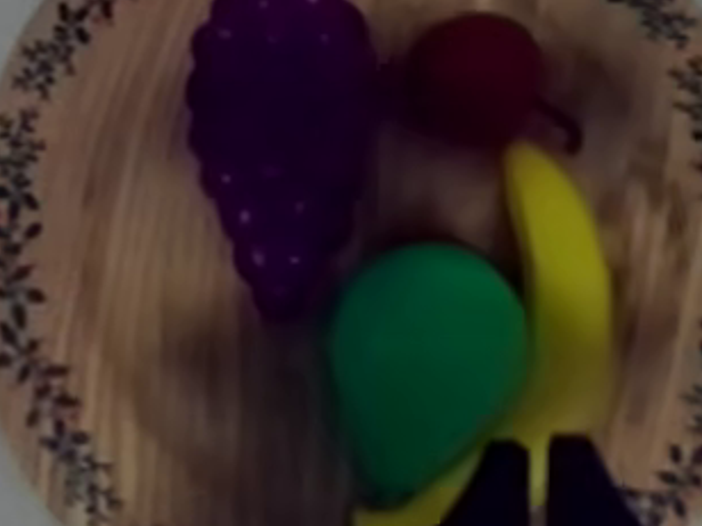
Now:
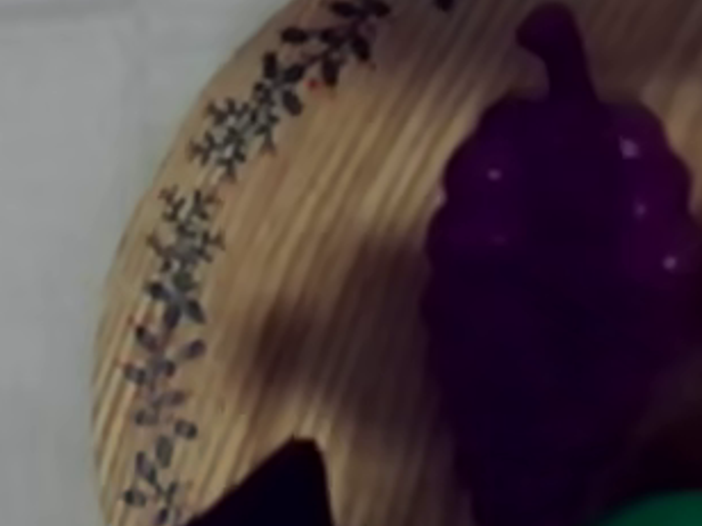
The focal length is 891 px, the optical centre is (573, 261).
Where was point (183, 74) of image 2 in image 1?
[1, 36]
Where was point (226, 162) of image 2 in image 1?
[41, 86]
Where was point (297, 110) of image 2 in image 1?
[86, 39]
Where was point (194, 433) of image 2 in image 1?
[42, 297]
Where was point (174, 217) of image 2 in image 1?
[7, 134]
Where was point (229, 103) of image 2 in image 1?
[37, 44]
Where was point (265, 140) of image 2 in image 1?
[66, 65]
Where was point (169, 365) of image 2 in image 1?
[16, 247]
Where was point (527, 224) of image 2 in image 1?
[250, 63]
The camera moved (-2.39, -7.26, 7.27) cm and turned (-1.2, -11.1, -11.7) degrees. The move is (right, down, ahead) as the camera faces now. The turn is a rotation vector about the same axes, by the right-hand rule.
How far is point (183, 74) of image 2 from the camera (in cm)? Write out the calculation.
Match in image 1: (1, 36)
Lens distortion: too large to triangulate
Depth by eye ≈ 23.5 cm
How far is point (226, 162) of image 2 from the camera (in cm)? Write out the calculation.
Match in image 1: (41, 86)
Lens distortion: too large to triangulate
Depth by eye ≈ 22.5 cm
